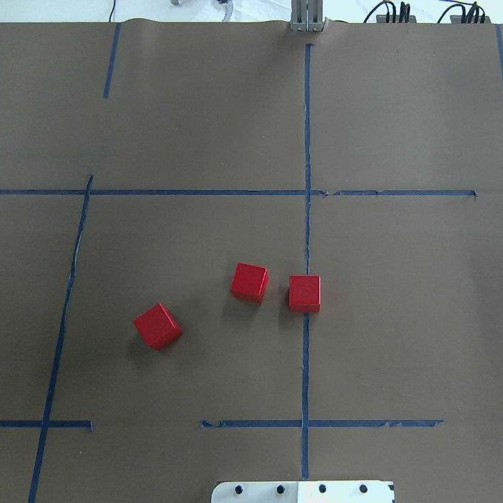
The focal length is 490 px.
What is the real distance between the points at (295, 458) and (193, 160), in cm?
55.7
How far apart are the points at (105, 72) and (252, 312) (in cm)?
58.8
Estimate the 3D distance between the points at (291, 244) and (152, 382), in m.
0.320
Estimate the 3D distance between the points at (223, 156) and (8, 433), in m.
0.572
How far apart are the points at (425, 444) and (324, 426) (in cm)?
15.6
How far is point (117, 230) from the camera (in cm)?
86.5
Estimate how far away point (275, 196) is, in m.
0.893
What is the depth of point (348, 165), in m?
0.921
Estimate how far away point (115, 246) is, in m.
0.856
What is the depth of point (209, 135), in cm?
93.9
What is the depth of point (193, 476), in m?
0.731
